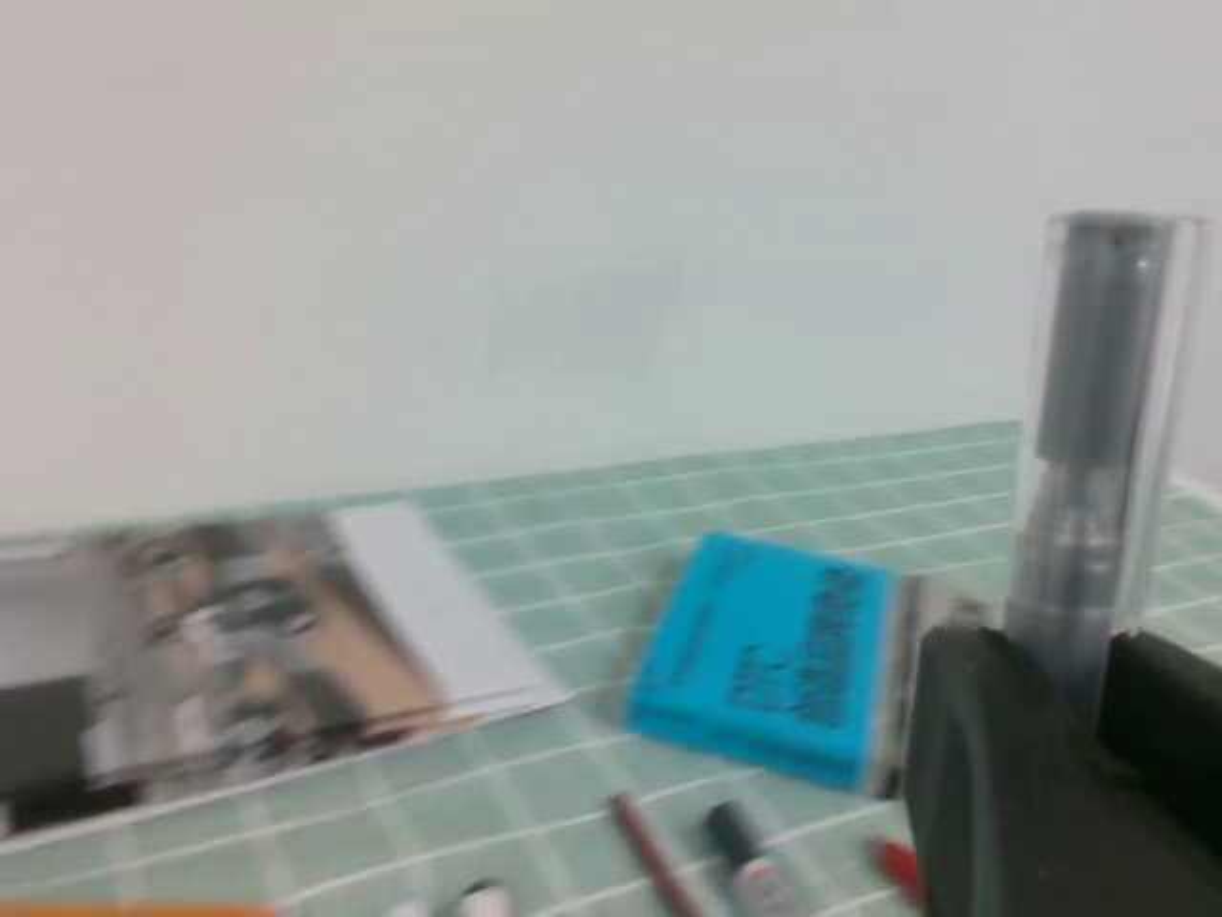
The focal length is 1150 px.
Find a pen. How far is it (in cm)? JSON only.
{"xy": [1100, 411], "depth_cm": 9.9}
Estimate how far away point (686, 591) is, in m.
0.603
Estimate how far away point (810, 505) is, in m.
0.774
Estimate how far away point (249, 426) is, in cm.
65.6
